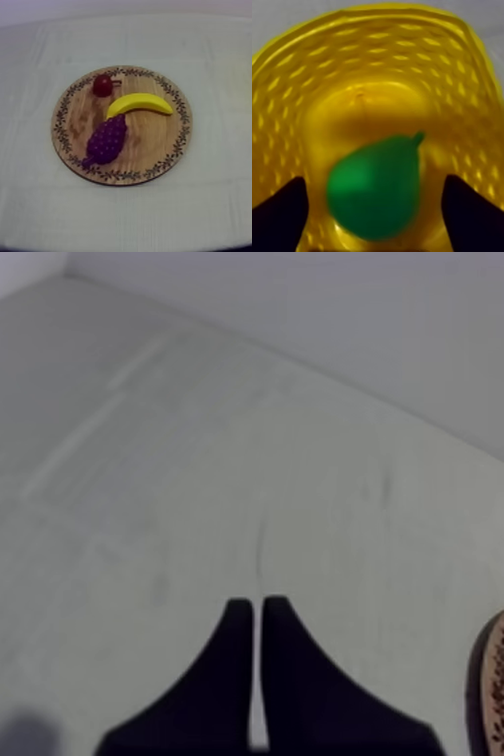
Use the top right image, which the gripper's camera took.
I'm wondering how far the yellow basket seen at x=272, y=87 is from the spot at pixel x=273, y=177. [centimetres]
7.0
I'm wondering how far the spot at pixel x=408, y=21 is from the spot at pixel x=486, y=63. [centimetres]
6.8
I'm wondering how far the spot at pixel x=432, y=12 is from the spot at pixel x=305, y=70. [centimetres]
11.4
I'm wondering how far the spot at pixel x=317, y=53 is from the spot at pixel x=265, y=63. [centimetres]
4.5
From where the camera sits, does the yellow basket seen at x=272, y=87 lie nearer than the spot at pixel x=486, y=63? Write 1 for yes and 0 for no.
0
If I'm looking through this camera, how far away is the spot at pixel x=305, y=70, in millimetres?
212
